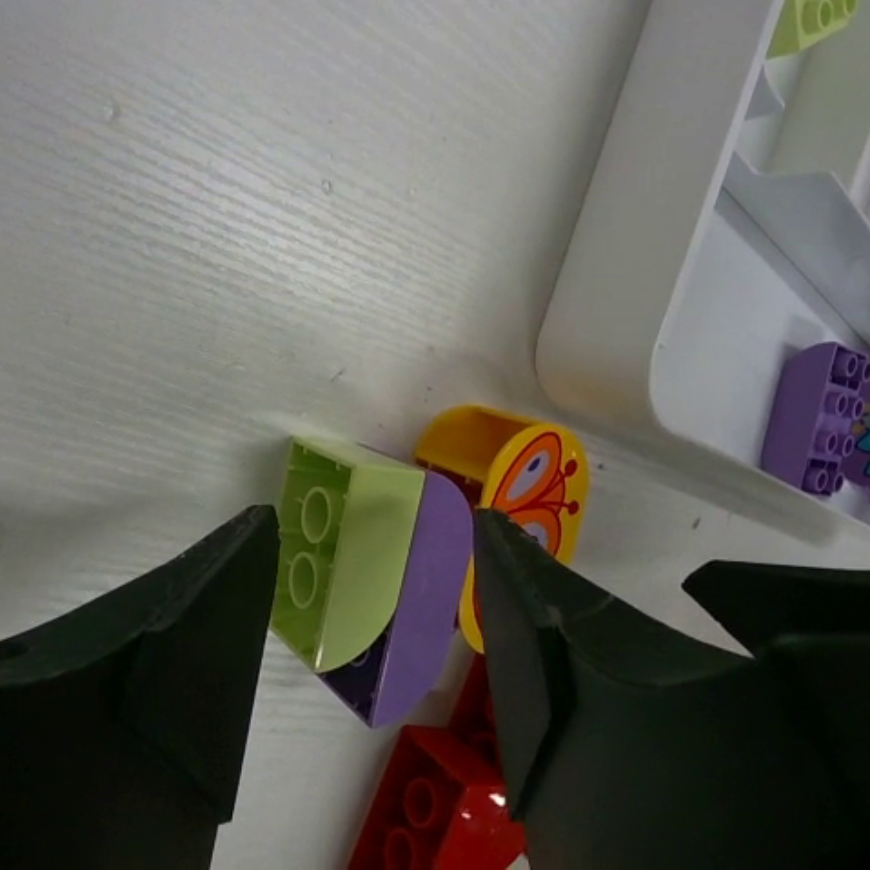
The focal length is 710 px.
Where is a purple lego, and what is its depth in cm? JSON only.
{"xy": [818, 405], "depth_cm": 28.3}
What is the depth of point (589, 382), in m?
0.198
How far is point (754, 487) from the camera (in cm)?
29.4
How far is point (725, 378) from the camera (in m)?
0.273
